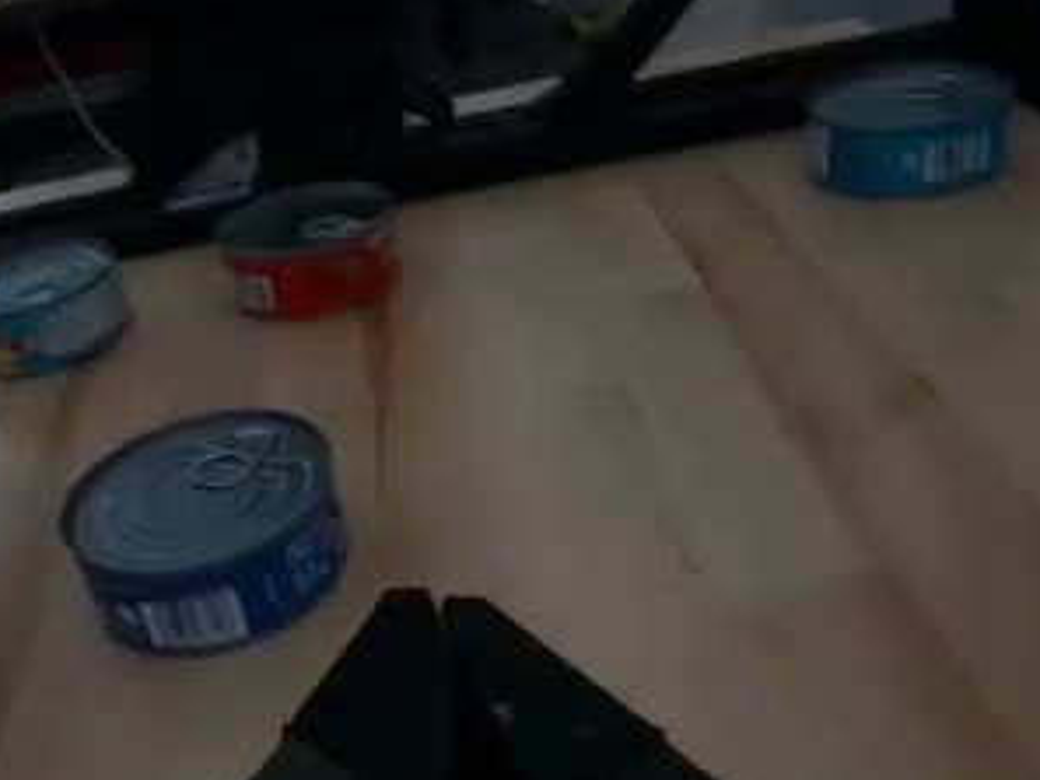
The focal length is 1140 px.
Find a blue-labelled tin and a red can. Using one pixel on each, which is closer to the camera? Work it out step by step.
Blue-labelled tin: pixel (201, 522), depth ≈ 33.0 cm
Red can: pixel (302, 243), depth ≈ 49.6 cm
Depths: 33.0 < 49.6
Closer: blue-labelled tin
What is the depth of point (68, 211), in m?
0.649
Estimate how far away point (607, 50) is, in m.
0.579
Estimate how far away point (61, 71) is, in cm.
297.6
